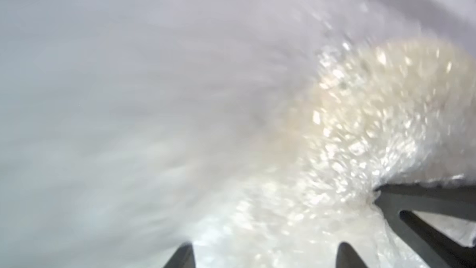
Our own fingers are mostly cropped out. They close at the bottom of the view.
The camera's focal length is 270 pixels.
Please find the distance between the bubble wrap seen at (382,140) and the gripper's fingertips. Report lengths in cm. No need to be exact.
Roughly 7 centimeters.
